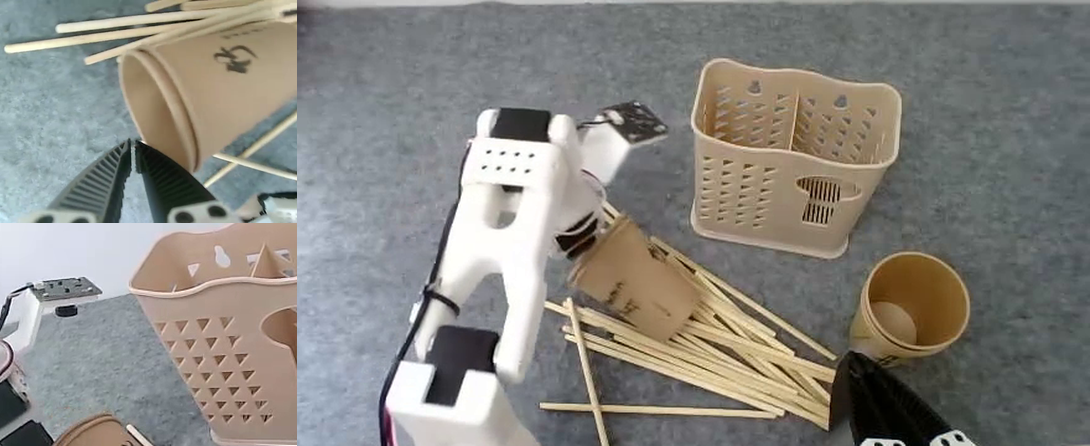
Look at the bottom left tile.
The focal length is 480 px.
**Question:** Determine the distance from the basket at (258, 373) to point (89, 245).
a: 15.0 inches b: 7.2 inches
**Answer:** a

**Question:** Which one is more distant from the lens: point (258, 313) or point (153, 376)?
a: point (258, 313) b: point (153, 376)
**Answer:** b

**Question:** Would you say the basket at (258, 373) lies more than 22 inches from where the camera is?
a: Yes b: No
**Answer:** b

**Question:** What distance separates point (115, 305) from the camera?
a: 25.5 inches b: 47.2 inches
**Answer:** a

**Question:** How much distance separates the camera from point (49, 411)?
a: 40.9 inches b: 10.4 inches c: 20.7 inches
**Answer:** c

